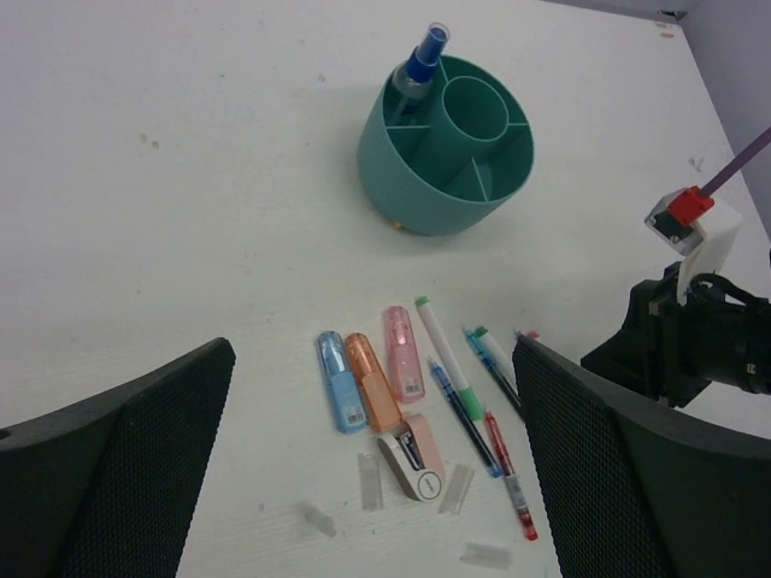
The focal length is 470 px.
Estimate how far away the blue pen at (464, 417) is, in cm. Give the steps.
Real size ≈ 12.2 cm
Edge pixels: (429, 358), (499, 476)
Size in the image = √((499 − 429)² + (476 − 358)²) = 137 px
Distance from the camera = focal length × real size ÷ size in the image = 470 × 12.2 ÷ 137 = 41.9 cm
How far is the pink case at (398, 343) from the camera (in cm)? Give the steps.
Real size ≈ 8.4 cm
Edge pixels: (392, 308), (410, 401)
Size in the image = √((410 − 392)² + (401 − 308)²) = 95 px
Distance from the camera = focal length × real size ÷ size in the image = 470 × 8.4 ÷ 95 = 41.6 cm
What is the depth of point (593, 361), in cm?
41.6
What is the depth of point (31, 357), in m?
0.328
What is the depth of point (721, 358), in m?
0.315
